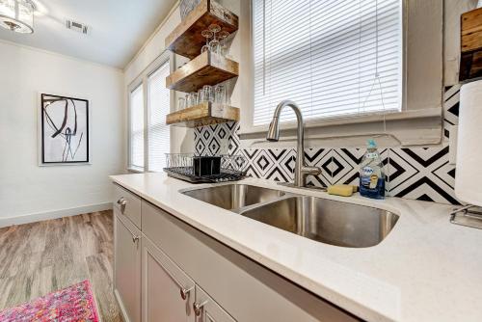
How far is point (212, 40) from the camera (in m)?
1.446
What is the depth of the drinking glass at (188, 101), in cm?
165.2
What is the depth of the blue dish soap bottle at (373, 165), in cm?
76.5
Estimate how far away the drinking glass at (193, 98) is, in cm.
159.9
